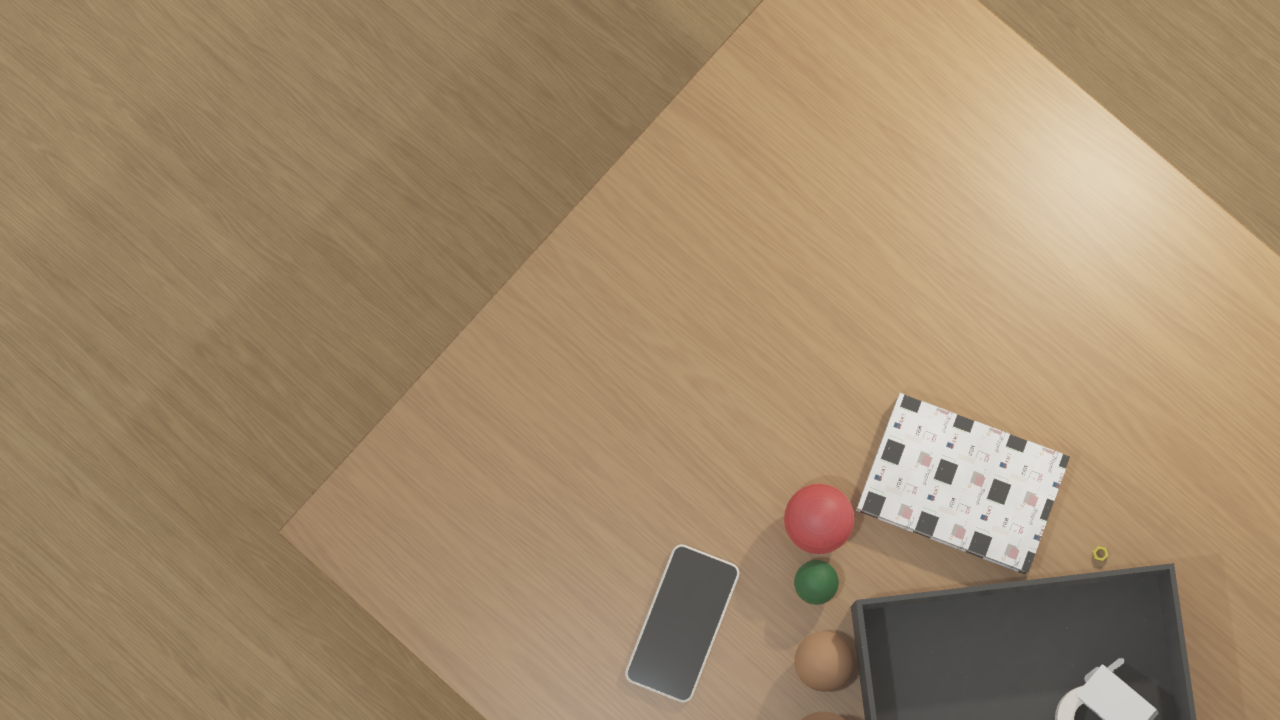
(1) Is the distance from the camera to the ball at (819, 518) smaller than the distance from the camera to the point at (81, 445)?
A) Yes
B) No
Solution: A) Yes
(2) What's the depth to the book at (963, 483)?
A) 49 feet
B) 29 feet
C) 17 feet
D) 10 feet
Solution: D) 10 feet
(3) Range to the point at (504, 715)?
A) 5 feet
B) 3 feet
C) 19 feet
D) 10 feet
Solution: D) 10 feet
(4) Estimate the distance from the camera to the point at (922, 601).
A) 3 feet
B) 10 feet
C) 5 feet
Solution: B) 10 feet
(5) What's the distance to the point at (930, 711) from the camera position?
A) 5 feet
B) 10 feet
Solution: B) 10 feet
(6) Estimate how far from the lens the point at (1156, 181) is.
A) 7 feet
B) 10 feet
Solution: B) 10 feet
